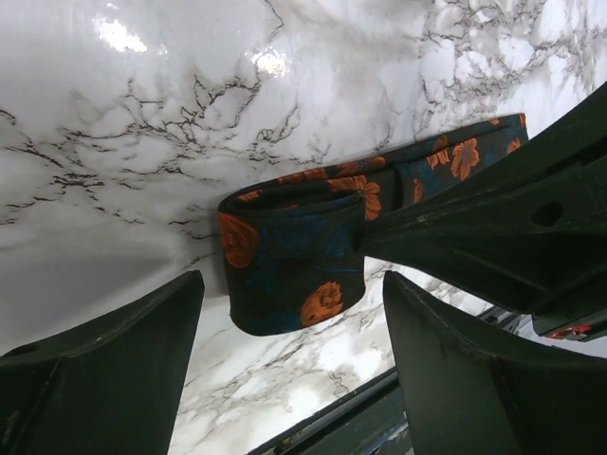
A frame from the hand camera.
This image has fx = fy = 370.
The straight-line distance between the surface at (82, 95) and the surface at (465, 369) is 0.134 metres.
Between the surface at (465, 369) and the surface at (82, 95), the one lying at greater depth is the surface at (82, 95).
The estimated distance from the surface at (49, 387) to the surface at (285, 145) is 0.141 metres.
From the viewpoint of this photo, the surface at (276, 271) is 0.151 metres away.
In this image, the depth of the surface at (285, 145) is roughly 0.181 metres.
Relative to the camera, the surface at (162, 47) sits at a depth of 0.130 metres.
